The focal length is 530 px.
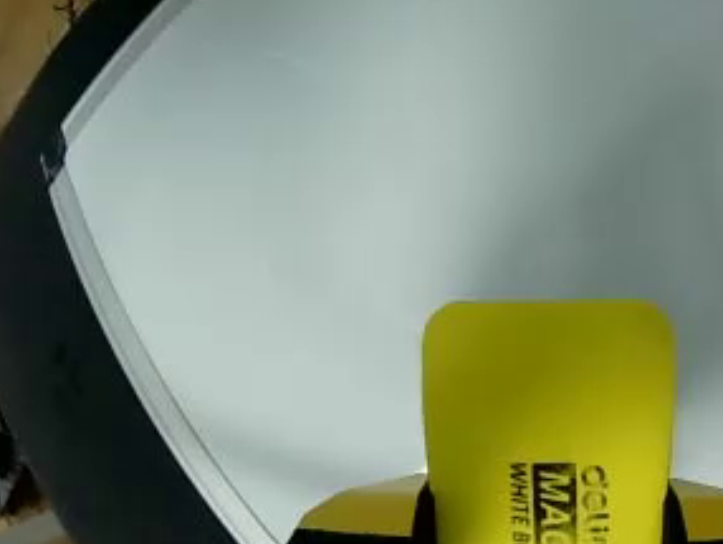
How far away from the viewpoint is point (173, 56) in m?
0.211

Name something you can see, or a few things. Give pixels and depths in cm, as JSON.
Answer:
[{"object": "yellow eraser", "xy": [549, 408], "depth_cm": 8.9}]

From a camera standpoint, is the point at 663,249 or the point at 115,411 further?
the point at 115,411

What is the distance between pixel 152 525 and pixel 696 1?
0.996 feet

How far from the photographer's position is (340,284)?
178mm

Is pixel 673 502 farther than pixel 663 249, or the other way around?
pixel 663 249

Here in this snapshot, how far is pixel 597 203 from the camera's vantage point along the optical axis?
148 mm

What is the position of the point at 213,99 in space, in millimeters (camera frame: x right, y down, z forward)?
(-63, -65, 200)

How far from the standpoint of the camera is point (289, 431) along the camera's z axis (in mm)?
185

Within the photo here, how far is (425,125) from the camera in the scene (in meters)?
0.168

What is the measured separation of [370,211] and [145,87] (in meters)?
0.127

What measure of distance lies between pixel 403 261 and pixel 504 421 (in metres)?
0.084

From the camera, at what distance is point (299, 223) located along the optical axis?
0.602 feet

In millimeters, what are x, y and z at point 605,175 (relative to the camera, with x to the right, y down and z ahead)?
(73, -30, 147)

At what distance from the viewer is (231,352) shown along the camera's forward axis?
0.635ft

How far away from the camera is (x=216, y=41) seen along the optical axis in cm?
20.2

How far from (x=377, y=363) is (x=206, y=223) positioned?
0.084 meters

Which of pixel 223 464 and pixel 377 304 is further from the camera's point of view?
pixel 223 464
